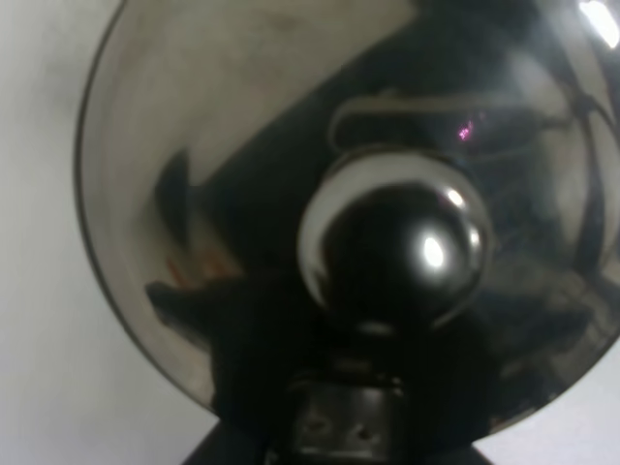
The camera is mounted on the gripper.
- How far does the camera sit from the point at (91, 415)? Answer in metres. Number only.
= 0.219
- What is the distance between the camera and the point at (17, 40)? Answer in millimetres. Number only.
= 197
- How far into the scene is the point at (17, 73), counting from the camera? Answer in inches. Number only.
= 7.8
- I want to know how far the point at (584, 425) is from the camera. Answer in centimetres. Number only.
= 20.2
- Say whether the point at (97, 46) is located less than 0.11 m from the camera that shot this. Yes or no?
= no
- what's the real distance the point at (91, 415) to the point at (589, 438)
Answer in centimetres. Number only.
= 17.7
